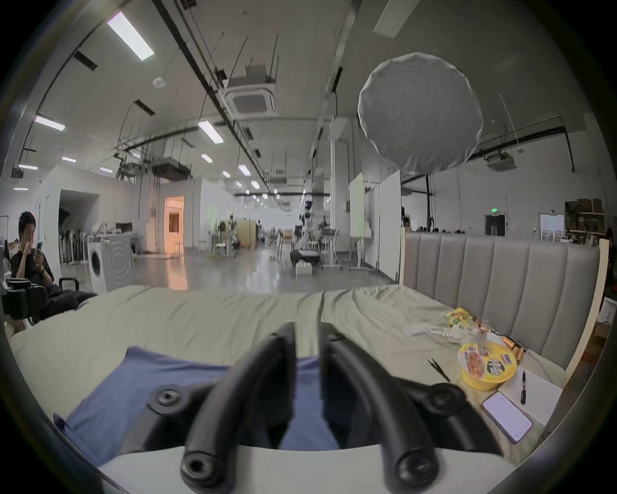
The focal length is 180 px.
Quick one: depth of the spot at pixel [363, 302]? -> 0.86 m
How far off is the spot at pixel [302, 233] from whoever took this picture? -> 4.27 m
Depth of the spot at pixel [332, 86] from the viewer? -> 3.25 m
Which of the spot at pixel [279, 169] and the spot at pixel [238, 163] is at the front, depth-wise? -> The spot at pixel [238, 163]
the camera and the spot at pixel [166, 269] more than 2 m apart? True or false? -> True
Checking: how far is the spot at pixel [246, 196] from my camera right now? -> 7.52 m
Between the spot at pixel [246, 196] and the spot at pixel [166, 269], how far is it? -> 4.82 m
